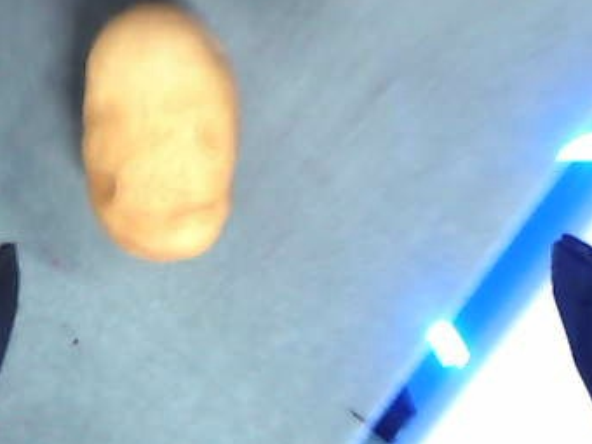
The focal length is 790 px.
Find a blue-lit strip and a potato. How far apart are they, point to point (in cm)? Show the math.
Blue-lit strip: at (537, 244), depth ~ 35.8 cm
Potato: at (157, 131), depth ~ 29.1 cm
Offset across the image ~ 16.9 cm
Depth offset = 35.8 - 29.1 = 6.7 cm
Distance = sqrt(offset across the image**2 + depth offset**2) = sqrt(16.9**2 + 6.7**2) = 18.2 cm
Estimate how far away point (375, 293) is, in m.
0.353
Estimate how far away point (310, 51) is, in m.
0.350
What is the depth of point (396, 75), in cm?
35.4
